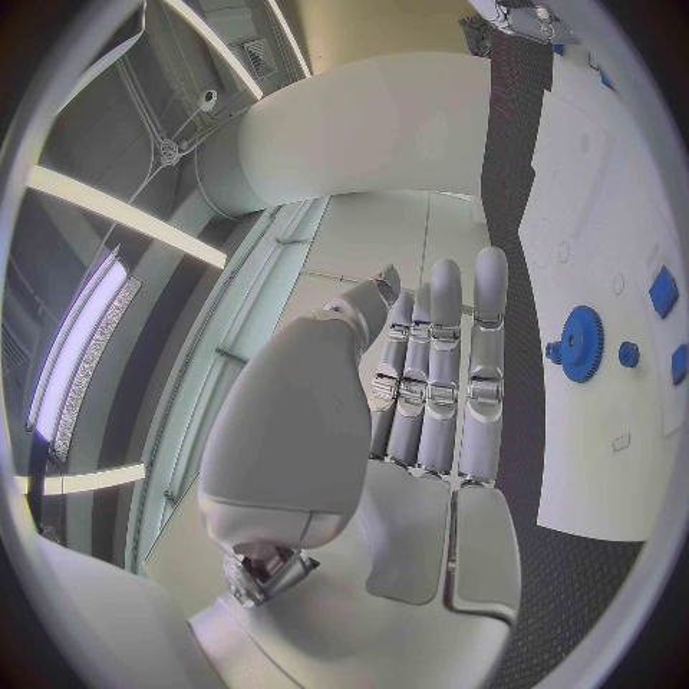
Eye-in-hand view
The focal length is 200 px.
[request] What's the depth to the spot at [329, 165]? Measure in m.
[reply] The spot at [329, 165] is at a depth of 1.096 m.
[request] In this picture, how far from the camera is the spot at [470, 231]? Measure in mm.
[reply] The spot at [470, 231] appears at a camera distance of 1296 mm.
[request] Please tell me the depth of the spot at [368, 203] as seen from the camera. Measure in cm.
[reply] From the lens, the spot at [368, 203] is about 157.8 cm away.
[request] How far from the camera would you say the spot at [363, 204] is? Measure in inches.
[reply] The spot at [363, 204] has a depth from the camera of 62.3 in.
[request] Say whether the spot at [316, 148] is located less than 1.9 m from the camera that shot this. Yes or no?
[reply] Yes.
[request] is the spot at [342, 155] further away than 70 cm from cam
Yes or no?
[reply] Yes.
